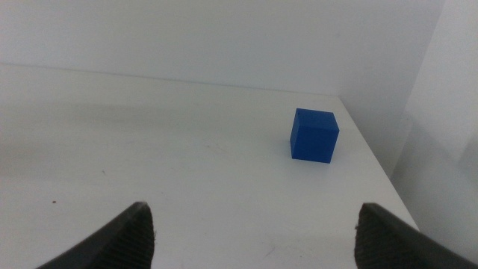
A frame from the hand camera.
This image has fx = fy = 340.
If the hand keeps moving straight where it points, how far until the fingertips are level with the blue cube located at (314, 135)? 12.0 in
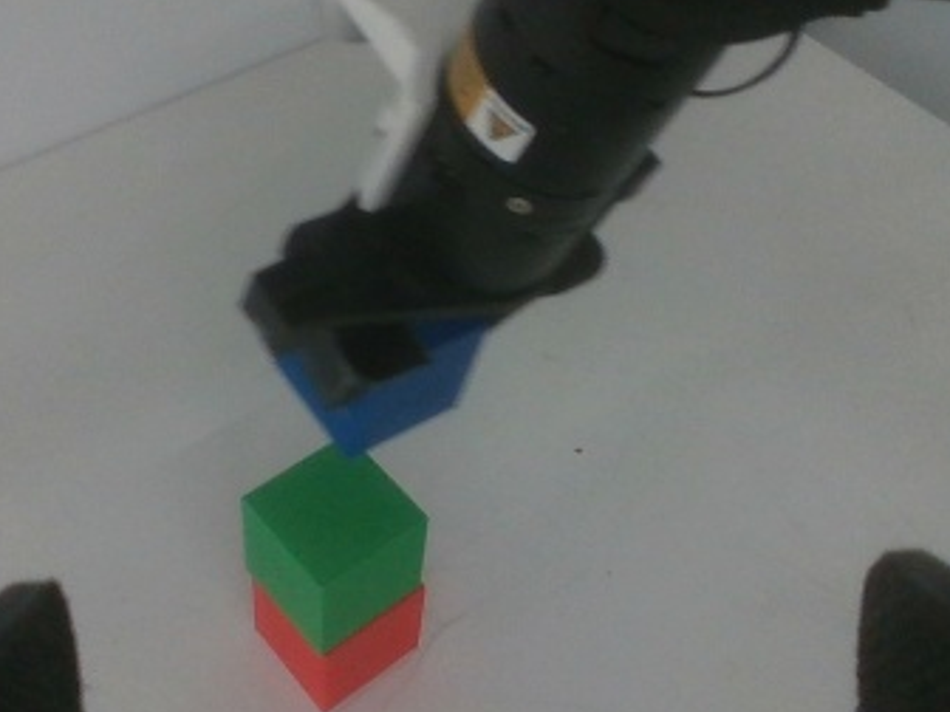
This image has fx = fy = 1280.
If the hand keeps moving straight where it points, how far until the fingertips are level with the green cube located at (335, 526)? 12.3 in
